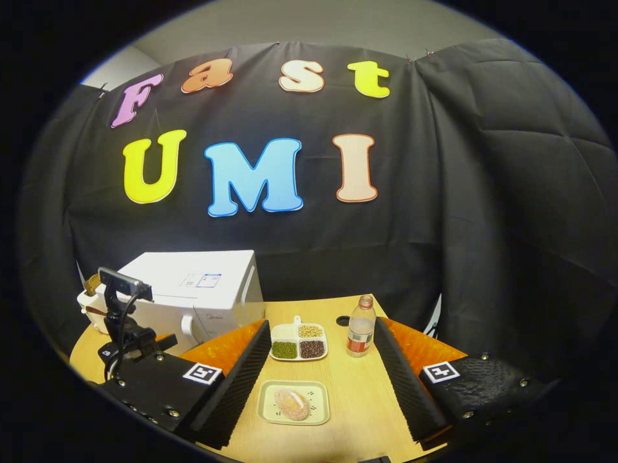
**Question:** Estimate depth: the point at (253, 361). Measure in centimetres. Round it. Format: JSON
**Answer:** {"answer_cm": 9}

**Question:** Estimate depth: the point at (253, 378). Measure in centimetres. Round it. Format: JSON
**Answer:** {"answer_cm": 9}

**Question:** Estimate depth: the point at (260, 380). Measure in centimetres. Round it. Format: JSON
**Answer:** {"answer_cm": 36}

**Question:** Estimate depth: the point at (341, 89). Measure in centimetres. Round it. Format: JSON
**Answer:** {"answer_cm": 63}

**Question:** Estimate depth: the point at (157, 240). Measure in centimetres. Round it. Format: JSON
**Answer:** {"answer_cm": 65}

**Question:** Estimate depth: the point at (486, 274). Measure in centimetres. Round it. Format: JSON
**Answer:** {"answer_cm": 47}

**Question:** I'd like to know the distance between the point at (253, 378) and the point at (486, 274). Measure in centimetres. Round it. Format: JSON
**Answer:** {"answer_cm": 72}

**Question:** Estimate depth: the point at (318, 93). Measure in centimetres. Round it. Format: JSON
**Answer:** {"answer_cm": 63}

